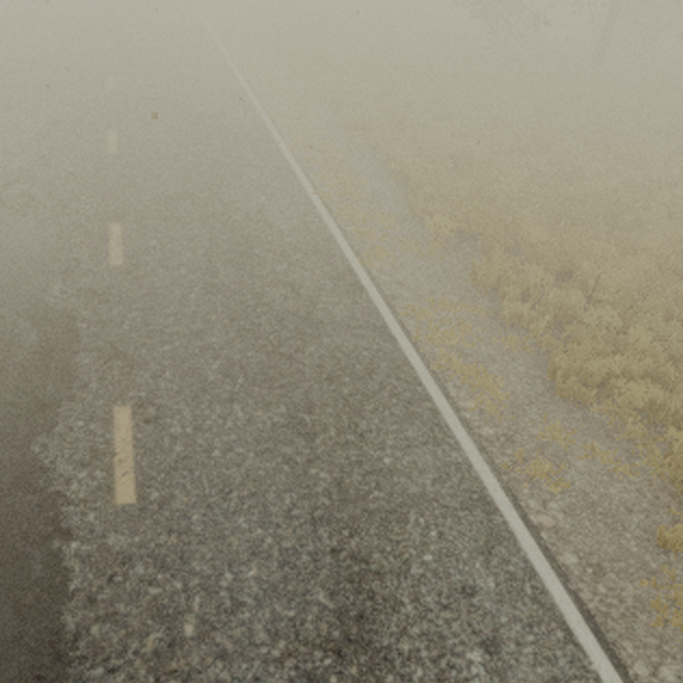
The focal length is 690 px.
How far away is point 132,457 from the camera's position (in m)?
6.98

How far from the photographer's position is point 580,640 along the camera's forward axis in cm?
553

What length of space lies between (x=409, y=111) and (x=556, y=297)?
1087 cm

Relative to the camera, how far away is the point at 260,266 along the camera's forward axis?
10892mm

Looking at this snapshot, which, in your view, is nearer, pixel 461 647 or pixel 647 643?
pixel 461 647

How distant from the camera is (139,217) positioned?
1203 cm

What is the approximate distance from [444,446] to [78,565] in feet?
12.6

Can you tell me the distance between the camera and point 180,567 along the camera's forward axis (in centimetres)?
584

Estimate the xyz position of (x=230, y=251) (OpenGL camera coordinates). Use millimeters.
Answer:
(-1704, 1359, -11220)

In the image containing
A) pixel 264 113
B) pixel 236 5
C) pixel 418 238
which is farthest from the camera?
pixel 236 5

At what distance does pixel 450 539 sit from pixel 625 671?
1862 mm

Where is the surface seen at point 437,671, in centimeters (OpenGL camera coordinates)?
(76, -259, -516)

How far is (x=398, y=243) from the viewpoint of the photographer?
41.6ft

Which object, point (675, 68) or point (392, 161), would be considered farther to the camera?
point (675, 68)

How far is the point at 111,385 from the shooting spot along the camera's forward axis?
7970 millimetres

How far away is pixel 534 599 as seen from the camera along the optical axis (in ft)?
19.2

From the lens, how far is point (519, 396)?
28.9ft

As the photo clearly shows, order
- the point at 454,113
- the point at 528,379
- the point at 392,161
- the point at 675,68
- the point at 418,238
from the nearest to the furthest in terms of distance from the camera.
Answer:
the point at 528,379, the point at 418,238, the point at 392,161, the point at 454,113, the point at 675,68

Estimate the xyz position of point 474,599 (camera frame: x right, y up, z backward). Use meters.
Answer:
(1.17, -2.26, -5.78)

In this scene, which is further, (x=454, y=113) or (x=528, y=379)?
(x=454, y=113)

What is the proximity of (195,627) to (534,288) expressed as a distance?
8.11 metres

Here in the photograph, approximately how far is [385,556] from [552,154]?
13.9 meters

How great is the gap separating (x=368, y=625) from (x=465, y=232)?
9191mm
